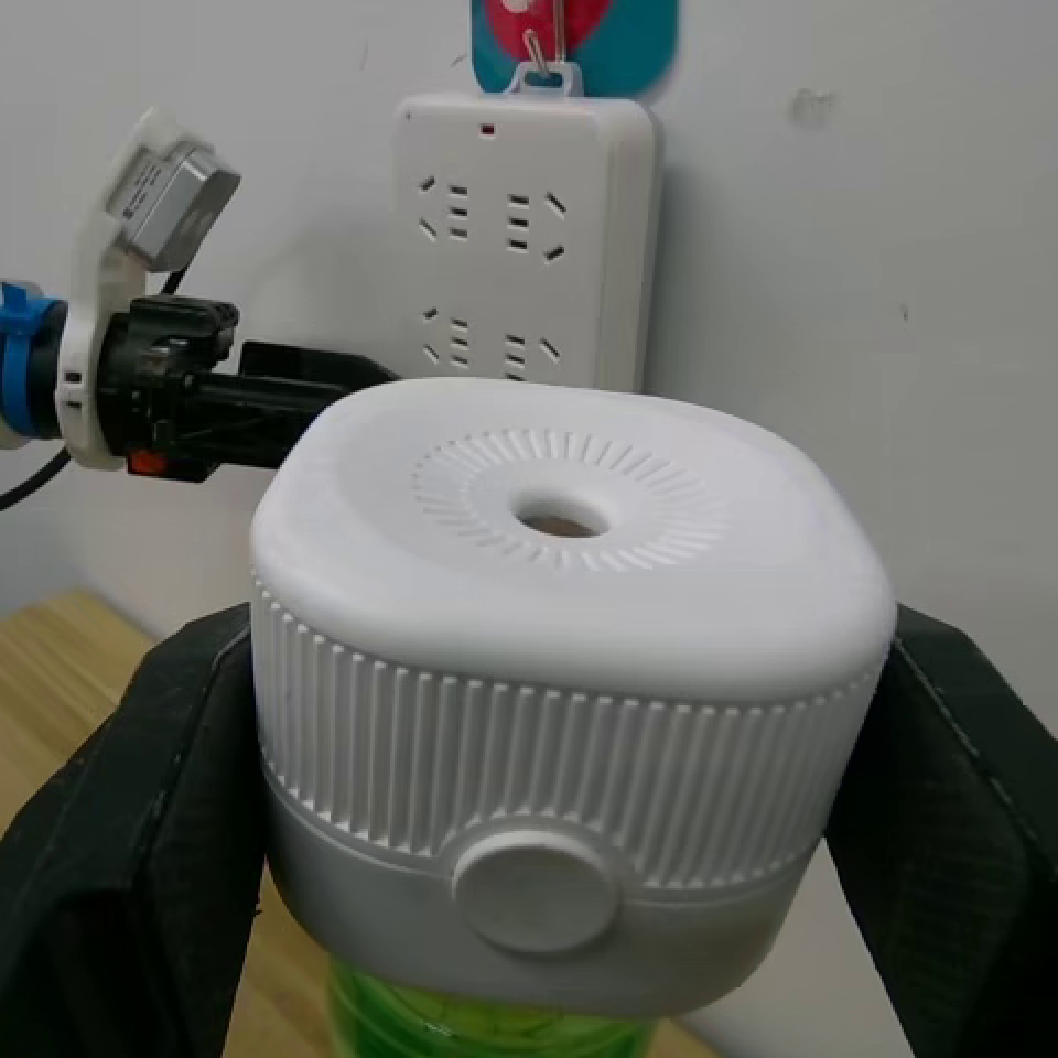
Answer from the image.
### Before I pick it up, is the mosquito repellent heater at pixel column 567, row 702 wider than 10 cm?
no

